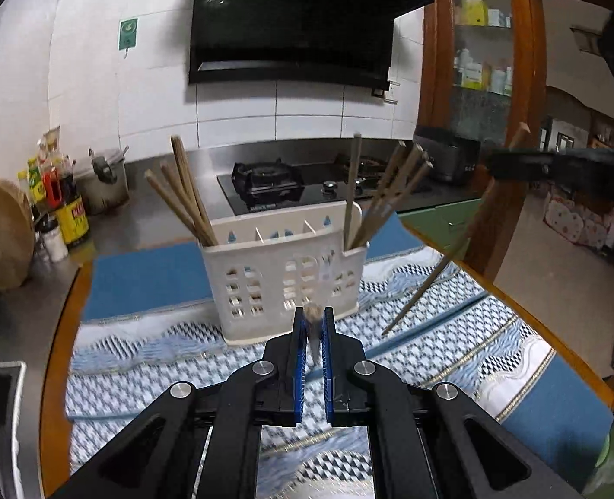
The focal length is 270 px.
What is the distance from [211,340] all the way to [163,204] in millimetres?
613

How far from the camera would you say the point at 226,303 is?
28.2 cm

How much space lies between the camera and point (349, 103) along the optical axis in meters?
1.126

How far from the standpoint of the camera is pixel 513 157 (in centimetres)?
11.1

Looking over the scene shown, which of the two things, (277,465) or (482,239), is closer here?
(277,465)

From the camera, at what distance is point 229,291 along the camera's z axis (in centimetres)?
27.5

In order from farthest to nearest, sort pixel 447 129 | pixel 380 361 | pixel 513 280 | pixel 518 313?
pixel 513 280, pixel 447 129, pixel 518 313, pixel 380 361

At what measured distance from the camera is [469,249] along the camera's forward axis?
3.981 ft

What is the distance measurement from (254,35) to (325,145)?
599 millimetres

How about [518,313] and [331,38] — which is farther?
[331,38]

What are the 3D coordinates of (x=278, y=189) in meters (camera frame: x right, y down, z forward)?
(-0.091, -0.192, 0.844)

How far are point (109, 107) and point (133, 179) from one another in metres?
0.321

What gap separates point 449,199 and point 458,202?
0.058 m

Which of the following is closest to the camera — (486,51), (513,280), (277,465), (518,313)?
(277,465)

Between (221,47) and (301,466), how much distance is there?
1.112m

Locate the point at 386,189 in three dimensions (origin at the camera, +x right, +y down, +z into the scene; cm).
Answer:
(8.3, -6.3, 26.5)

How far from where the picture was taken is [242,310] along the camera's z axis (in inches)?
11.58

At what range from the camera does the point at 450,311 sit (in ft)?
1.187

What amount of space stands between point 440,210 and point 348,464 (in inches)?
37.55

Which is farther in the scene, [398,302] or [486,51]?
[486,51]

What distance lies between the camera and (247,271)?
10.52 inches

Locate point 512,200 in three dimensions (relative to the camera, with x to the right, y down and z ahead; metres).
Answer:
(0.982, -0.236, 0.981)

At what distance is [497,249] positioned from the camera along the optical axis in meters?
1.133
